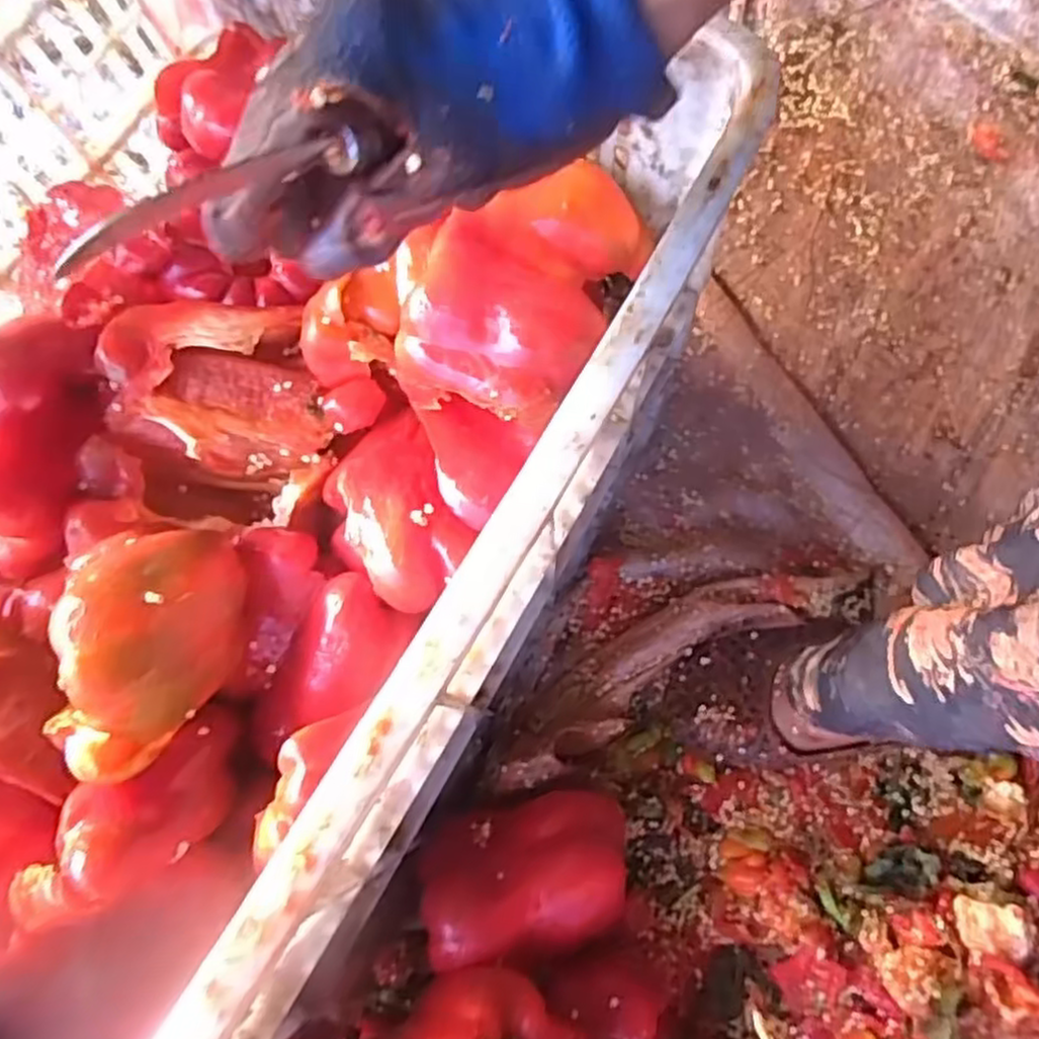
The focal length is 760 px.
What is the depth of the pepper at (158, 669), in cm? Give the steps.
Edges: (123, 532), (123, 779)
True span: about 10.9 cm
Apparent span = 779 - 532 = 247 px
Depth = focal length * true span / apparent span = 760 * 10.9 / 247 = 33.5 cm
